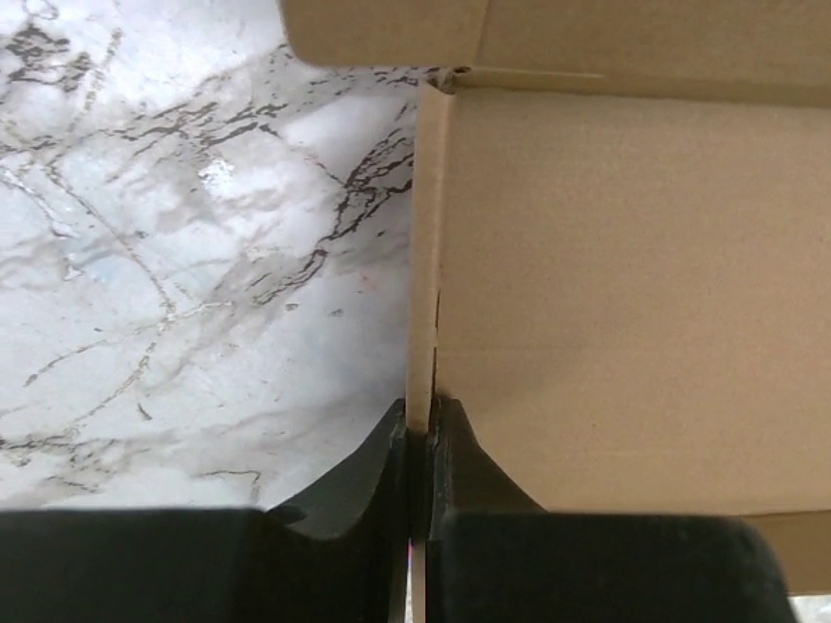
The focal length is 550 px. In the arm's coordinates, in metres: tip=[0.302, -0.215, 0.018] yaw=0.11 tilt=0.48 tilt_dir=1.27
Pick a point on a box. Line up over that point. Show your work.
Box: pixel (654, 293)
Where the gripper would land: (425, 408)
Error right in the image ≈ 0.062 m
Error up in the image ≈ 0.029 m
Image right, in the arm's axes = (cos(yaw), sin(yaw)) = (cos(0.11), sin(0.11)) = (0.994, 0.110)
Image up, in the arm's axes = (-sin(yaw), cos(yaw)) = (-0.110, 0.994)
Move = error right × image right + error up × image up = 0.062 × (0.994, 0.110) + 0.029 × (-0.110, 0.994) = (0.058, 0.036) m
New position = tip + move = (0.302, -0.215) + (0.058, 0.036) = (0.360, -0.179) m
Length of the move = √(0.058² + 0.036²) = 0.068 m
Lined up to begin with (within 0.02 m)? 0.068 ≥ 0.02, so no
